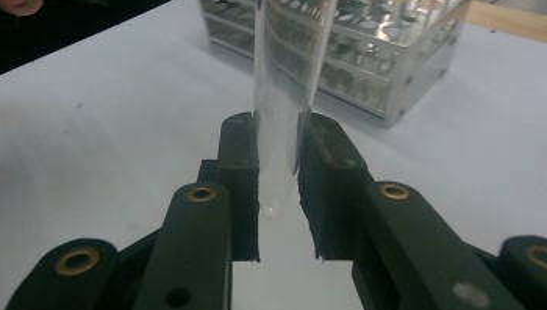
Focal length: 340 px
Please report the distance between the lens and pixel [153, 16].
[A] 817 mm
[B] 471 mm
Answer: B
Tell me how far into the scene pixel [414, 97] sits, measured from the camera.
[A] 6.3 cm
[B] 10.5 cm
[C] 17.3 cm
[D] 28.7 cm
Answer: D
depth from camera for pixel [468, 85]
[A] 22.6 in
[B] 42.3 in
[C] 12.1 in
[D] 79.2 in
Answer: C
